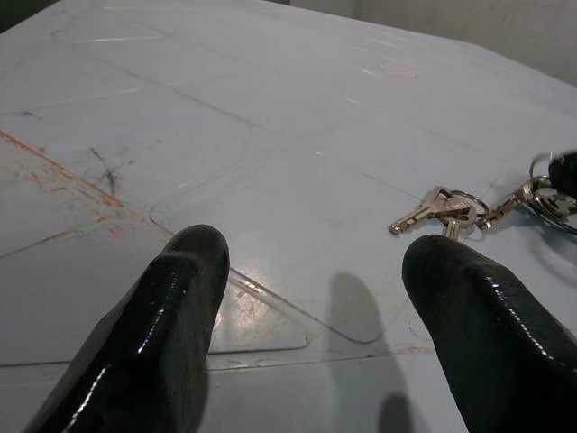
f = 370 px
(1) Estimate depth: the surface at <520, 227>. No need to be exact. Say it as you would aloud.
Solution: Twenty centimetres.
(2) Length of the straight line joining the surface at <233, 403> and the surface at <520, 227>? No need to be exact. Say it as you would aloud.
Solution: Eighteen centimetres.
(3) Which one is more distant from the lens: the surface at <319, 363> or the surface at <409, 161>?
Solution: The surface at <409, 161>.
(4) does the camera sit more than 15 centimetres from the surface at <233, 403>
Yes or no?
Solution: No.
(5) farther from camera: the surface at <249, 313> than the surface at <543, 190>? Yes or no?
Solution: No.
